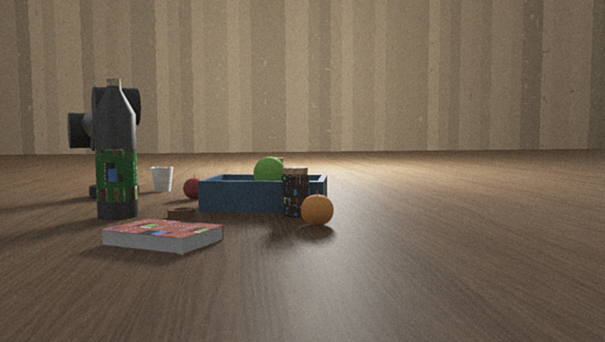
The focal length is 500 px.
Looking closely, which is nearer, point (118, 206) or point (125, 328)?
point (125, 328)

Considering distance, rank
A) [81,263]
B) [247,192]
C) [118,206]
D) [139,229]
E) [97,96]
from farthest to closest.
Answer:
[97,96] > [247,192] > [118,206] > [139,229] > [81,263]

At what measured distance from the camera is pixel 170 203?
1338 mm

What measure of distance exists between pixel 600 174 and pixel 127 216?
78.51 inches

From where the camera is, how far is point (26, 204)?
4.348 ft

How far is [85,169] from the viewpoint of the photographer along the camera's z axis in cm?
256.0

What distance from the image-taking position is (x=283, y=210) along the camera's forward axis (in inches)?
43.85

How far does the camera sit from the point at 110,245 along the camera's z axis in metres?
0.84

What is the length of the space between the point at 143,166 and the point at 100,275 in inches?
88.07

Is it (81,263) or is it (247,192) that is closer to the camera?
(81,263)

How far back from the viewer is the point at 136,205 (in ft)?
3.68

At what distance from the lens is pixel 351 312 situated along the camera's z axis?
1.723ft

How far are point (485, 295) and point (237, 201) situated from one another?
0.71m

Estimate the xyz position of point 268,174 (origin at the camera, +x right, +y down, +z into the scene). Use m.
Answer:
(-0.086, 0.010, 1.250)

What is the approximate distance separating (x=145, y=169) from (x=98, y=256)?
1844 mm

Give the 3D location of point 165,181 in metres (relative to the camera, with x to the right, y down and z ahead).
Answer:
(-0.438, 0.033, 1.589)

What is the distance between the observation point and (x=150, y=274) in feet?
2.19

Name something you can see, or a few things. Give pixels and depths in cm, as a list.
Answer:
- book [163, 236]: 79.1 cm
- jar [294, 189]: 109.5 cm
- cup [162, 178]: 158.2 cm
